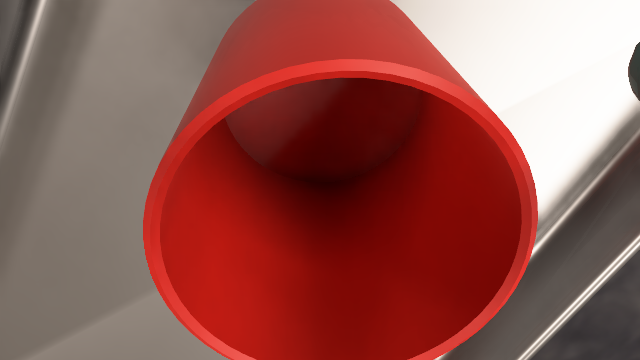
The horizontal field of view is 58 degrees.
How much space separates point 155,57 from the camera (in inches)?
9.63

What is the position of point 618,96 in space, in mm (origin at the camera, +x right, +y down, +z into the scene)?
(135, -38, 263)

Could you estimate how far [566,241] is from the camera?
0.289 meters

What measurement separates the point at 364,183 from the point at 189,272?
90 mm

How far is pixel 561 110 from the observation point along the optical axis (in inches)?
10.46

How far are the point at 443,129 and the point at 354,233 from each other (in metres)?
0.045

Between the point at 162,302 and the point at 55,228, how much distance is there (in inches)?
2.64

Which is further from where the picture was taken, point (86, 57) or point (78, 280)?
point (78, 280)

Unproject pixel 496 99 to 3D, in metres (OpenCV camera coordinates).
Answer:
(0.079, -0.036, 0.261)

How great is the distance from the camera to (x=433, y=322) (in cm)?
15.1

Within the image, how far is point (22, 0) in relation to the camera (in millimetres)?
222

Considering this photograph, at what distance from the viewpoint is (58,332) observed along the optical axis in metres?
0.319

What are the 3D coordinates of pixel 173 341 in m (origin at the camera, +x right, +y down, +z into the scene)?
(-0.082, 0.090, 0.327)

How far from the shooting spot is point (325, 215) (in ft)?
0.673

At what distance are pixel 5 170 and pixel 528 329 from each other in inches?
10.25

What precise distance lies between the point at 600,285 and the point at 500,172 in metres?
0.163

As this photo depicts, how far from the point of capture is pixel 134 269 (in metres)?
0.300

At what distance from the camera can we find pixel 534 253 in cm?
30.4

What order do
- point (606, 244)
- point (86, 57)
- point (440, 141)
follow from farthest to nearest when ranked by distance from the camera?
point (606, 244)
point (86, 57)
point (440, 141)

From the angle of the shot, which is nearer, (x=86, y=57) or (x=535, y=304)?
(x=86, y=57)

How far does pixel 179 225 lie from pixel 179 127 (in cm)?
3.1

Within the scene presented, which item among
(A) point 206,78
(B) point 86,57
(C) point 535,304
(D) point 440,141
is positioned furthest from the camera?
(C) point 535,304

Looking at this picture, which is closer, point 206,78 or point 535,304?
point 206,78
